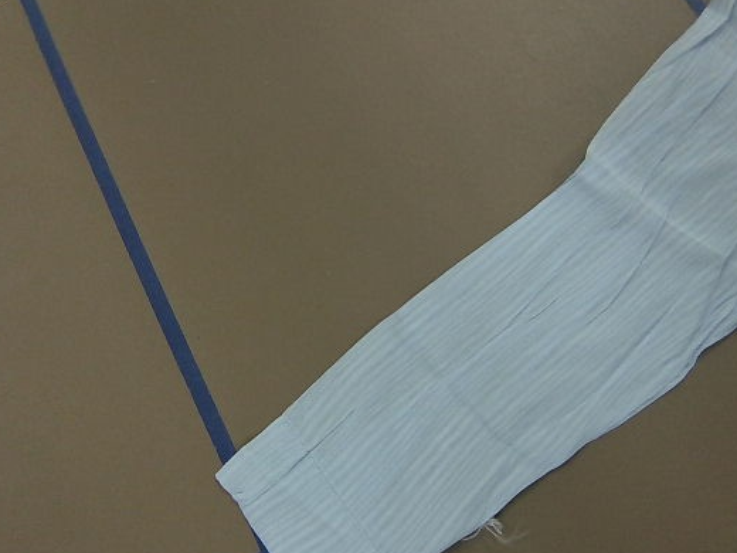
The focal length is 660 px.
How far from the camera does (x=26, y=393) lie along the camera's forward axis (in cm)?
37.7

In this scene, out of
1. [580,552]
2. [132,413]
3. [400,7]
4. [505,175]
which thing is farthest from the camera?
[400,7]

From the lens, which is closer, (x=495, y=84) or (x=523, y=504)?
(x=523, y=504)

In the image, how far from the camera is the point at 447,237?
39.8 centimetres

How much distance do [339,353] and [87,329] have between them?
0.480 ft

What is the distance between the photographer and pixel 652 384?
369mm

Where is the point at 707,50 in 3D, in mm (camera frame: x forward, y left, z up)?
(427, -222, 148)

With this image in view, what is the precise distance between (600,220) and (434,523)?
203mm

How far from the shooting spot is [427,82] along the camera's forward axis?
0.426 metres

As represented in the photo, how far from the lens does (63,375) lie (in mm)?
380

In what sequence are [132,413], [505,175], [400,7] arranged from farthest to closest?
[400,7]
[505,175]
[132,413]

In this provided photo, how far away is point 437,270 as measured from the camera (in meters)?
0.394

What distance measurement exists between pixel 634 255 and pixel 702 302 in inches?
1.86

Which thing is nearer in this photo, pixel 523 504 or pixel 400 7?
pixel 523 504

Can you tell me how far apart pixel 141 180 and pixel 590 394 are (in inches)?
11.66

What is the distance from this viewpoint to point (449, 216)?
1.318 ft

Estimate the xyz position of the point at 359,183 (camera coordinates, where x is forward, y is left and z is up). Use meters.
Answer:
(0.408, 0.006, 0.057)

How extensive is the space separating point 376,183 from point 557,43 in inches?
6.09

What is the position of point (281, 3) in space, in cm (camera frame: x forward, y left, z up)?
(44.4, 5.7, 18.0)

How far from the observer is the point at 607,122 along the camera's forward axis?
41.4cm

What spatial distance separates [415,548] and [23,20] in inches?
16.20

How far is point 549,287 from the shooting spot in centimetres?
38.6

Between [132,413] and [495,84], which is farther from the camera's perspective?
[495,84]
